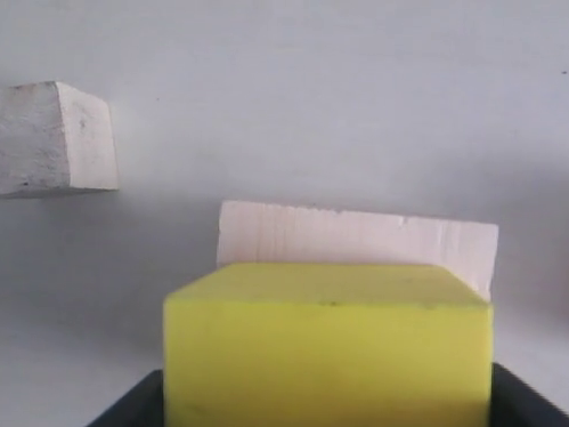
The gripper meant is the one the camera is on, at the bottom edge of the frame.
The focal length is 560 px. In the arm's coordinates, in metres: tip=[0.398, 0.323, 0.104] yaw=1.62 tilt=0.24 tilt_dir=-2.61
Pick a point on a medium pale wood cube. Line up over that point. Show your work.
Medium pale wood cube: pixel (259, 233)
Spot straight below the gripper: (326, 411)
Gap right in the image ≈ -0.024 m
Gap up in the image ≈ 0.032 m
Image right, in the arm's axes = (cos(yaw), sin(yaw)) = (cos(1.62), sin(1.62)) = (-0.049, 0.999)
Image up, in the arm's axes = (-sin(yaw), cos(yaw)) = (-0.999, -0.049)
Move = gap right × image right + gap up × image up = -0.024 × (-0.049, 0.999) + 0.032 × (-0.999, -0.049) = (-0.031, -0.026) m
Target = tip + move = (0.398, 0.323) + (-0.031, -0.026) = (0.367, 0.297) m
Length of the move = √((-0.031)² + (-0.026)²) = 0.040 m
Lined up before moving (within 0.02 m)? 0.040 ≥ 0.02, so no
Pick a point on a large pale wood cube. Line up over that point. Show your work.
Large pale wood cube: pixel (39, 137)
Spot straight below the gripper: (326, 411)
Gap right in the image ≈ -0.115 m
Gap up in the image ≈ 0.060 m
Image right, in the arm's axes = (cos(yaw), sin(yaw)) = (cos(1.62), sin(1.62)) = (-0.049, 0.999)
Image up, in the arm's axes = (-sin(yaw), cos(yaw)) = (-0.999, -0.049)
Move = gap right × image right + gap up × image up = -0.115 × (-0.049, 0.999) + 0.060 × (-0.999, -0.049) = (-0.054, -0.118) m
Target = tip + move = (0.398, 0.323) + (-0.054, -0.118) = (0.344, 0.205) m
Length of the move = √((-0.054)² + (-0.118)²) = 0.130 m
Lined up before moving (within 0.02 m)? 0.130 ≥ 0.02, so no
